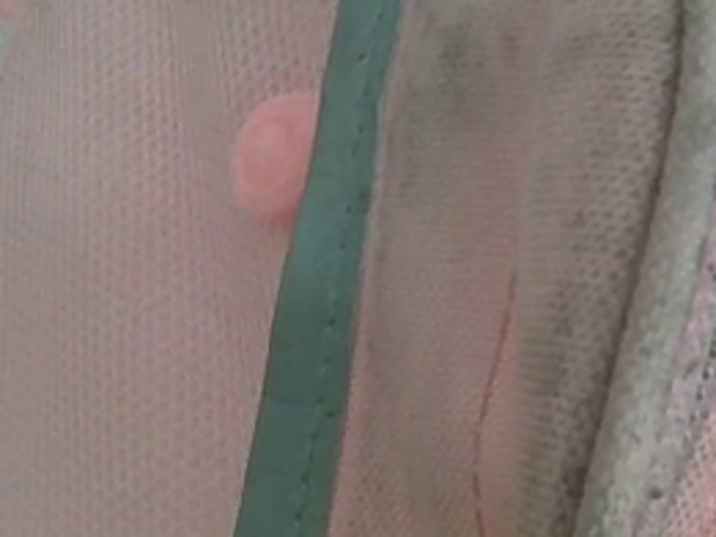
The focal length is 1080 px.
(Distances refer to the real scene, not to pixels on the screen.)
Operator: How far would I have to move to get from pixel (698, 316) to pixel (311, 352) in a straight line?
Robot: Best guess: 0.066 m.
Operator: Find the distance between pixel (311, 352) and the camera.
Robot: Roughly 0.136 m from the viewpoint.
Operator: Would you say pixel (78, 31) lies more than 0.36 m from where the camera is?
Robot: no
Operator: For this image, determine the depth of pixel (681, 206).
Robot: That's 0.079 m.
Operator: Need the farther of pixel (657, 209) and pixel (144, 341) from the camera.
Robot: Pixel (144, 341) sits farther back.
Operator: Tell me the distance from the camera to pixel (698, 316).
Robot: About 0.078 m from the camera.
